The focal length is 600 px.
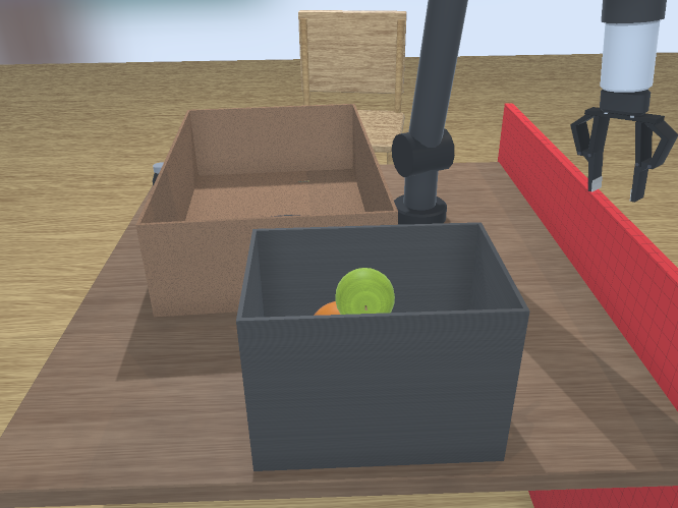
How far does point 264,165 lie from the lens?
4.926 ft

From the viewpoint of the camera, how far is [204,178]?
148.3 cm

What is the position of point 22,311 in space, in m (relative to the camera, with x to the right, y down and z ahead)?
(-1.083, 0.195, 2.062)

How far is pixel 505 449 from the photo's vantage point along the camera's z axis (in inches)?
28.24

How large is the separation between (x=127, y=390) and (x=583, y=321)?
2.306ft

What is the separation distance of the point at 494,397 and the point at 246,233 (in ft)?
1.469

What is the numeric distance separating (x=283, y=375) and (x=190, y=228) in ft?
1.175

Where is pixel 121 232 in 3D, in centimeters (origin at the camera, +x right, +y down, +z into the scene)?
(-92.4, -9.1, 255.1)

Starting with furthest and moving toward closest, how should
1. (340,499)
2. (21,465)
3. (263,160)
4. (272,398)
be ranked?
(263,160)
(340,499)
(21,465)
(272,398)

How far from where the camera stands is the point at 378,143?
7.010 feet

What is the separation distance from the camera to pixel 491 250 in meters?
0.731

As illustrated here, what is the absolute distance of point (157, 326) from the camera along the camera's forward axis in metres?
0.967

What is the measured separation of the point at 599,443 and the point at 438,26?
0.700 metres

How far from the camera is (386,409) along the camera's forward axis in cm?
67.7

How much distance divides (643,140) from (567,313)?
0.348 meters

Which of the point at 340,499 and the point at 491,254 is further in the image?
the point at 340,499

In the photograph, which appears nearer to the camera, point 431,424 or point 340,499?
point 431,424

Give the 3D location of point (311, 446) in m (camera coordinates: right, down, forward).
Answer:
(-0.033, 0.223, 0.701)

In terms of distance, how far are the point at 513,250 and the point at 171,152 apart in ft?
2.278

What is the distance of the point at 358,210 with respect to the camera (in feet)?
4.328

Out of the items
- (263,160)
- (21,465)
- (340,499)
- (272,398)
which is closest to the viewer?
(272,398)

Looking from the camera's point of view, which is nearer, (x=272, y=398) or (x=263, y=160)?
(x=272, y=398)

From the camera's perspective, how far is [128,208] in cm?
275.9
